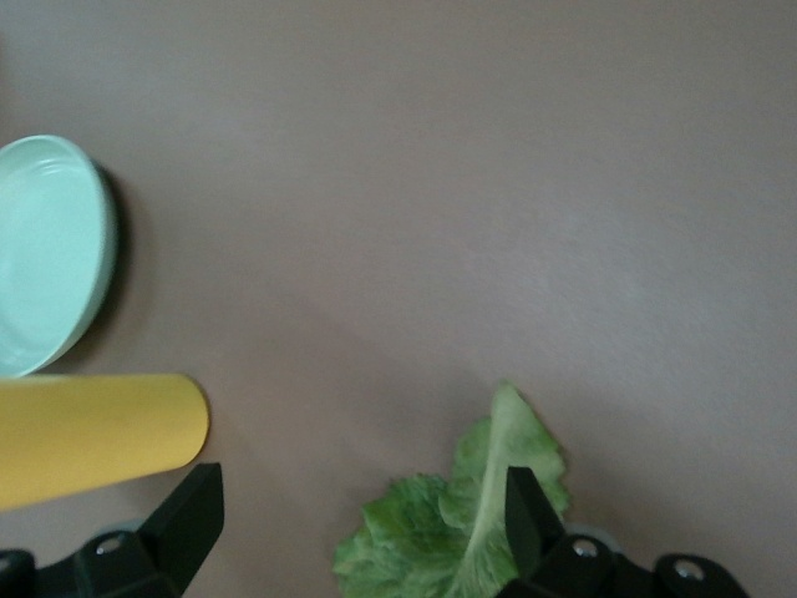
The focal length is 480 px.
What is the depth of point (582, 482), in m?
0.233
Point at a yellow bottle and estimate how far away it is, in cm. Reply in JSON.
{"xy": [76, 432], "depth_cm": 23.8}
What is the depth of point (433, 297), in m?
0.273
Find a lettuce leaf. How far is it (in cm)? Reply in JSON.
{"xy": [430, 541], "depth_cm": 24.7}
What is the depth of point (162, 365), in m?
0.343
